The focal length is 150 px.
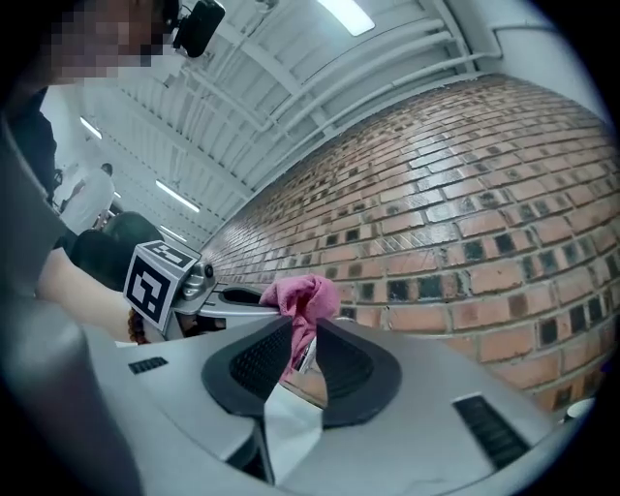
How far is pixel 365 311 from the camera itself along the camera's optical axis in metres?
0.305

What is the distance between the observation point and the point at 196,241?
4.104 metres

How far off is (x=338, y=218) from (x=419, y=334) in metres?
0.435

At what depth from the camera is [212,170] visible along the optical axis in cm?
208.3

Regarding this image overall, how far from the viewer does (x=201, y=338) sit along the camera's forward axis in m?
0.056

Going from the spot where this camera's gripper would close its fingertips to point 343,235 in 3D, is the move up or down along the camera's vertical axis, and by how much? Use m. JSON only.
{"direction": "up", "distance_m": 0.085}

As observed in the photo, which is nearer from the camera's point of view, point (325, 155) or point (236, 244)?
point (325, 155)

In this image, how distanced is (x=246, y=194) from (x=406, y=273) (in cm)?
276.2

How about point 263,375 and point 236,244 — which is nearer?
point 263,375

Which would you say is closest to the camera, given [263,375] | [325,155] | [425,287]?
[263,375]

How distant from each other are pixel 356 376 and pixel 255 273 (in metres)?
0.755

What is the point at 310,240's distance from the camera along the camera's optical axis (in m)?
0.580

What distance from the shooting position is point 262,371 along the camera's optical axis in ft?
0.227

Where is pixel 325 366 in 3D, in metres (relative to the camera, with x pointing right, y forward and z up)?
(0.015, 0.088, -0.089)

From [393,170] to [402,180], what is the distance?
77 millimetres

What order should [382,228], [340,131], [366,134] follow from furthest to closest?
[340,131], [366,134], [382,228]

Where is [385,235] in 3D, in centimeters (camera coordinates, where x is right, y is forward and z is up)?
(21.7, 36.9, 2.6)

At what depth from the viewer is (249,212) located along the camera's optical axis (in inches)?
65.53

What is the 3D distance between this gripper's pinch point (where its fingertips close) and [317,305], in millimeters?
44

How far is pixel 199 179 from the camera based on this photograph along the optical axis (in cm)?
249.3

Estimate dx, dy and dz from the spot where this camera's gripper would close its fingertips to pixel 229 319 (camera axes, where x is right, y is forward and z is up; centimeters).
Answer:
(-7.2, 2.5, -2.3)

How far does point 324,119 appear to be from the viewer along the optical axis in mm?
1235

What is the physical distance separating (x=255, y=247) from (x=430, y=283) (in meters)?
0.914

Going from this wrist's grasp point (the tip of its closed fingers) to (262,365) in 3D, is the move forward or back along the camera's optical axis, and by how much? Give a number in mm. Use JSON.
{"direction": "back", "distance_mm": 37}

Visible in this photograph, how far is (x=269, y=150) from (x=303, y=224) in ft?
6.103

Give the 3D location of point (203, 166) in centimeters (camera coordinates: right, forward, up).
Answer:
(-172.8, 200.5, 135.1)

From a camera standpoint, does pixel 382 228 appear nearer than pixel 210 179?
Yes
